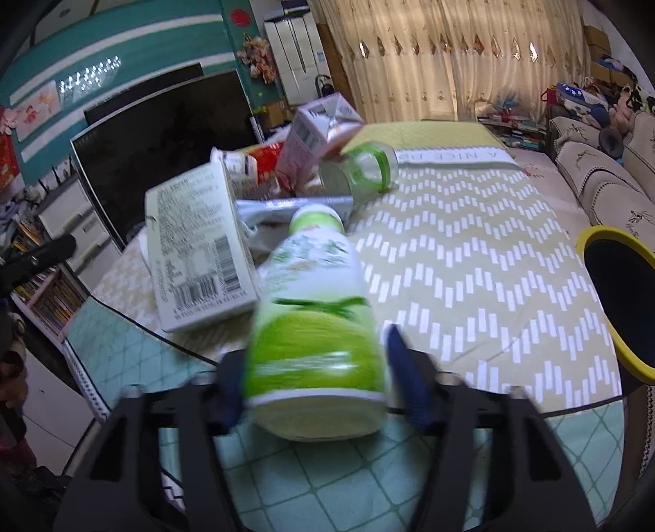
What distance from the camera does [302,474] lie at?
8.5 centimetres

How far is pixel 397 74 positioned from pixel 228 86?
5.697 ft

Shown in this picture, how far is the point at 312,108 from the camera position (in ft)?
0.56

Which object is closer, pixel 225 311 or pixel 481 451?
pixel 481 451

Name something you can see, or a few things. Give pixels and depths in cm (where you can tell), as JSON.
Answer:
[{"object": "pale carton", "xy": [196, 249], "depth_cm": 15.1}, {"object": "counter", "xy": [470, 266], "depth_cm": 15.2}, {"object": "yellow-rimmed bin", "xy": [622, 307]}, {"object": "green bottle", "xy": [313, 311], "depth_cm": 8.5}]

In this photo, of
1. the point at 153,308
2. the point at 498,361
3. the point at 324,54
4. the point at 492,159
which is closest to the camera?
the point at 498,361

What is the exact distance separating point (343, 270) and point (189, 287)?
0.339 feet

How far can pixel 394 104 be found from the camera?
2.28 metres

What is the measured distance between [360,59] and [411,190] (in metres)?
2.86

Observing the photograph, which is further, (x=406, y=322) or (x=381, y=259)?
(x=381, y=259)

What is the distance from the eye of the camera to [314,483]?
81 mm

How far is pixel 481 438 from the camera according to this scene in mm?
76

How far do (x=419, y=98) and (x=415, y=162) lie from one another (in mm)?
2662

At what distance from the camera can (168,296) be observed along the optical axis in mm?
143

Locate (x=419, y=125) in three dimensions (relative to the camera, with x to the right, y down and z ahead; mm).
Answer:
(167, -252, 371)

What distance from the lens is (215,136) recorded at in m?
1.67

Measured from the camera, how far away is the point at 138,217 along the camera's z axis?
1.28 metres

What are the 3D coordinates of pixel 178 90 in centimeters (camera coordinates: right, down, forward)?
(-106.5, -129.0, 125.0)
